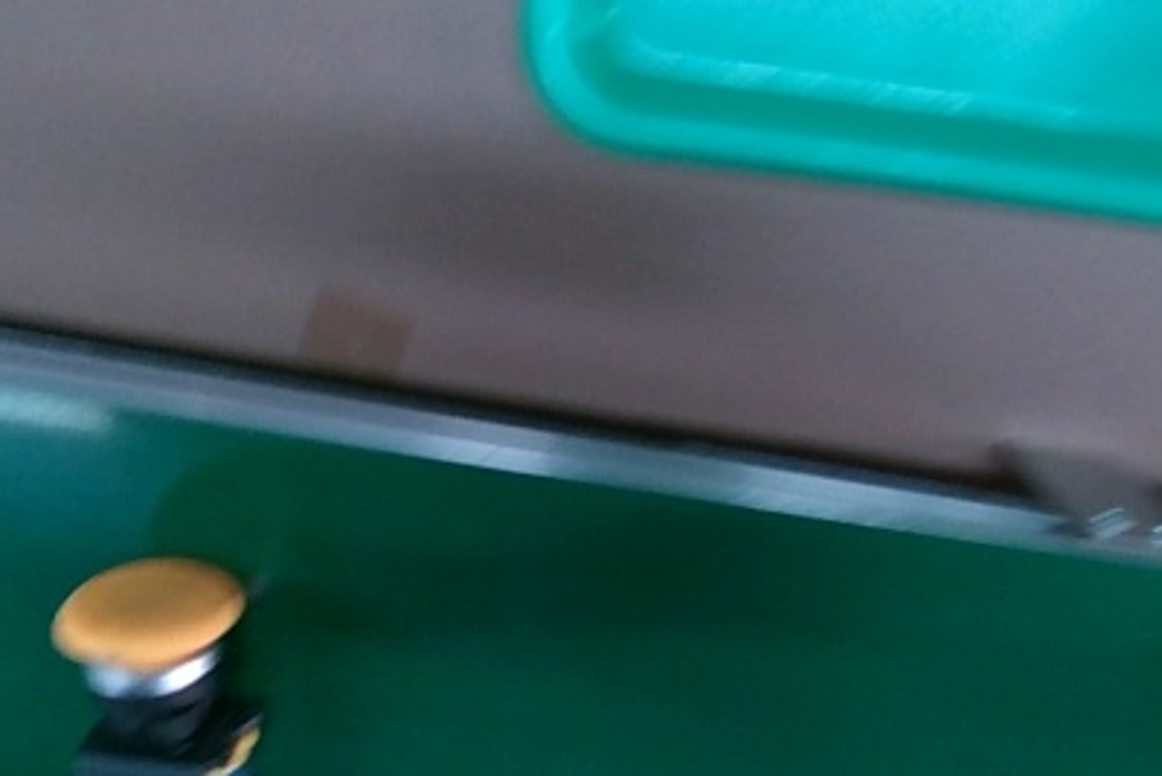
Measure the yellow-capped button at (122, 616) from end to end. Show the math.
Physical span ~ 4.0 cm
Endpoints: (56, 616), (239, 616)
Span in the image = 239 - 56 = 183 px
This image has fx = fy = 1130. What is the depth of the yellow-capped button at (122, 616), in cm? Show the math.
Distance = focal length * physical span / span in the image = 1130 * 4.0 / 183 = 24.7 cm
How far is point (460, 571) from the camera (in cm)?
27.3
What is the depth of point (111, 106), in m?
0.306
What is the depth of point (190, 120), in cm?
30.7
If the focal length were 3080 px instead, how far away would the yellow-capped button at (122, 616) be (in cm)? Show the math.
Distance = focal length * physical span / span in the image = 3080 * 4.0 / 183 = 67.3 cm
